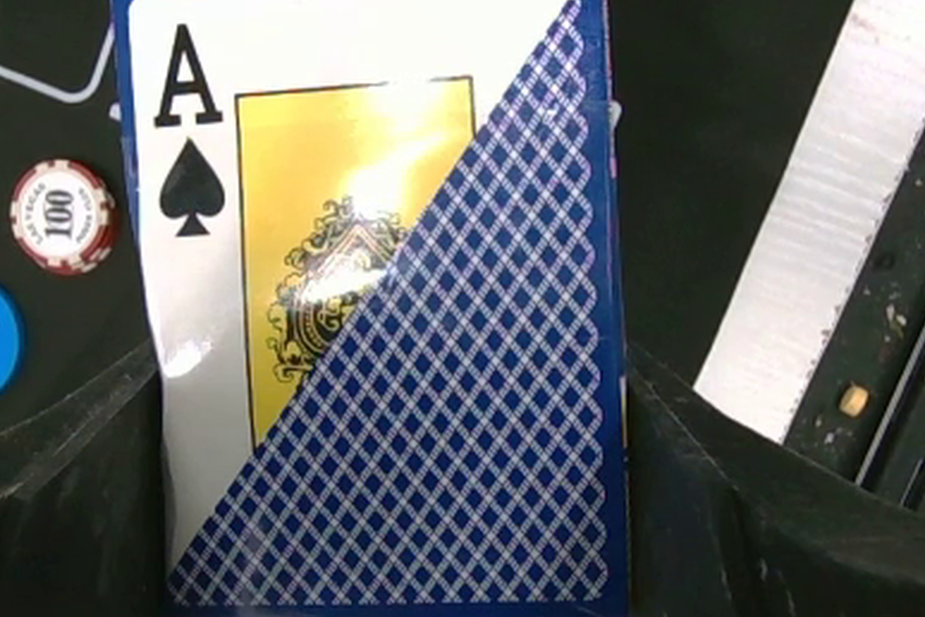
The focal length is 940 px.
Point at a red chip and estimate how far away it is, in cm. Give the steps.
Pixel: (65, 216)
Edge pixels: (62, 159), (62, 273)
Apparent size = 273 - 159 = 114 px
Actual size ≈ 4.3 cm
Depth = focal length · actual size / apparent size = 940 · 4.3 / 114 = 35.5 cm
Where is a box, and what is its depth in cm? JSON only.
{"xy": [388, 261], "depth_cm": 12.0}
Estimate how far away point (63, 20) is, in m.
0.360
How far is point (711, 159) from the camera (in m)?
0.322
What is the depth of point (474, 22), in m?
0.117
